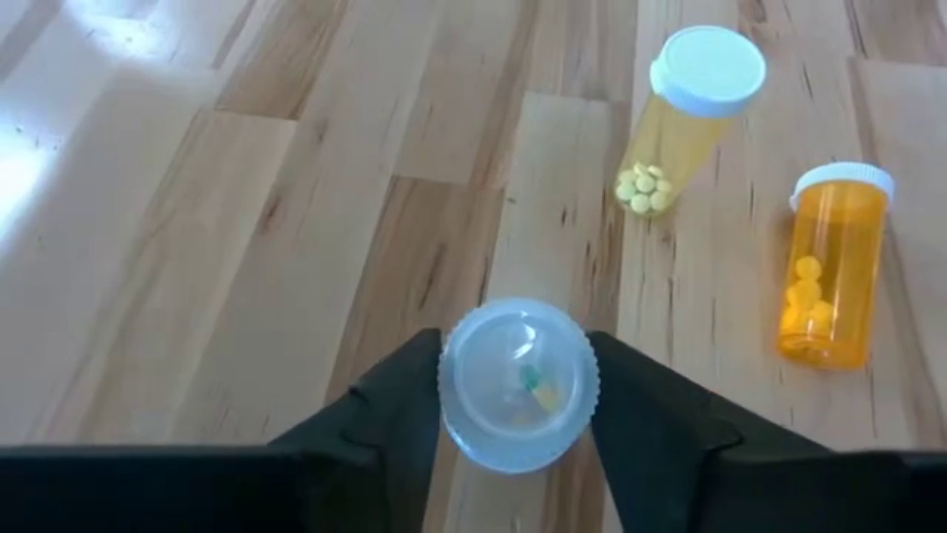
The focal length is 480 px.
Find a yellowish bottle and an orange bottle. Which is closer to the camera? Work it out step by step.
Yellowish bottle: at (684, 114), depth ≈ 12.6 cm
Orange bottle: at (832, 267), depth ≈ 14.9 cm
Compare the depths: 12.6 < 14.9
Answer: yellowish bottle
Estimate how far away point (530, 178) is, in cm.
18.3
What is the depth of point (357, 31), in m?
0.215
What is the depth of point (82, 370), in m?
0.157
